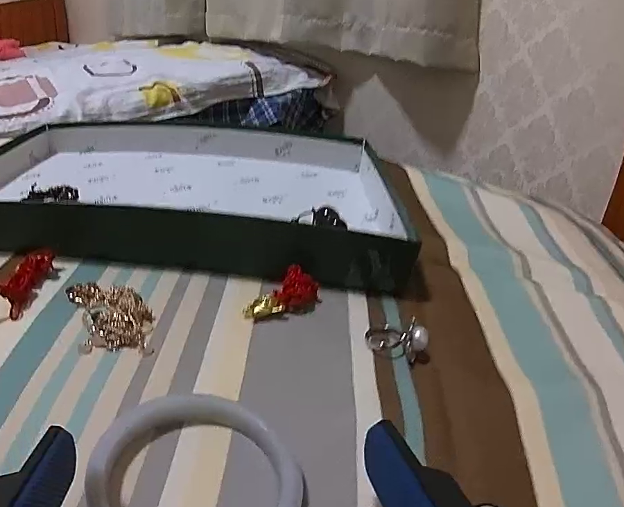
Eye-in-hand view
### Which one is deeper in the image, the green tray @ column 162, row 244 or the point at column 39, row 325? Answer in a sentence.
It's the green tray @ column 162, row 244.

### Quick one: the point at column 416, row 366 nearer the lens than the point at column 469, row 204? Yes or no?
yes

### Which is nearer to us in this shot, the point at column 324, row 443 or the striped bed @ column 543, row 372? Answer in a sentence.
The point at column 324, row 443 sits closer.

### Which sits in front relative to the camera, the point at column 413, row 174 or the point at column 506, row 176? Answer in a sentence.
I'd say the point at column 413, row 174.

